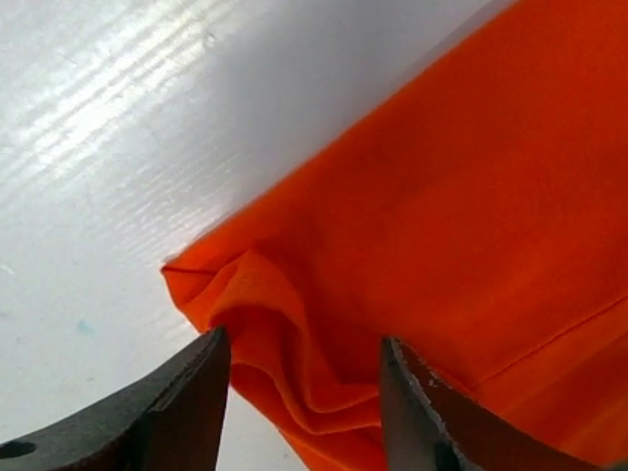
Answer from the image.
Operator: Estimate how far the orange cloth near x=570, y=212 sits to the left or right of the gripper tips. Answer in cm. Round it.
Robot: Should be 8 centimetres right.
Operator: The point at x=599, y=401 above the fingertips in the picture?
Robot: No.
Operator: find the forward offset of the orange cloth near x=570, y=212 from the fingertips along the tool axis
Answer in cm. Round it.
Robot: 5 centimetres or so.
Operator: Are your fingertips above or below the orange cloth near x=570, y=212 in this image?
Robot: The fingertips appear below the orange cloth near x=570, y=212 in the image.
